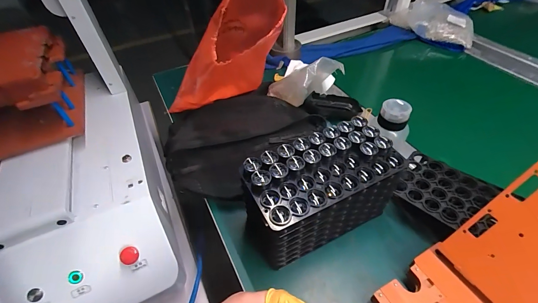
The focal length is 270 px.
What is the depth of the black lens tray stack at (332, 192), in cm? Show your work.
Edge pixels: (248, 235), (400, 154)
True span ≈ 23.6 cm
Span in the image = sqrt((400 - 248)^2 + (235 - 154)^2) = 172 px
Depth = focal length * true span / span in the image = 270 * 23.6 / 172 = 37.0 cm
